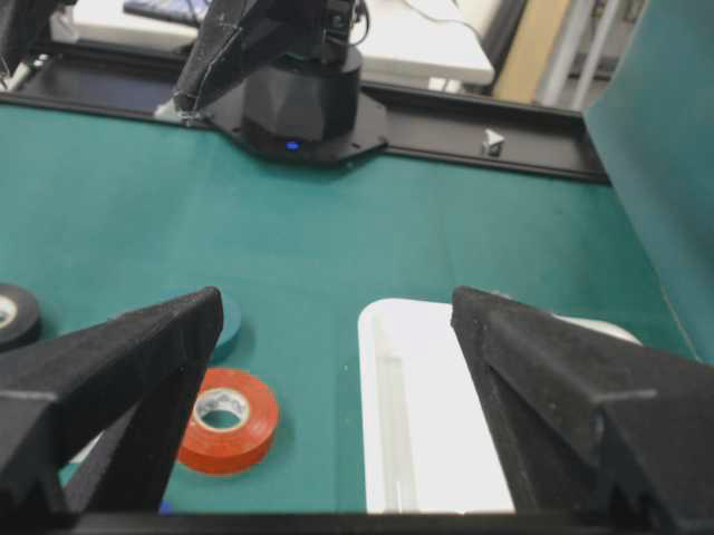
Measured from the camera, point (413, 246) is 67 centimetres away.
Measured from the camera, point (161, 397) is 13 centimetres away.
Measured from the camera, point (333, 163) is 74 centimetres away.
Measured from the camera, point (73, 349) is 11 centimetres away.
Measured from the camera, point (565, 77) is 250 centimetres away.
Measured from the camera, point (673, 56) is 71 centimetres away.
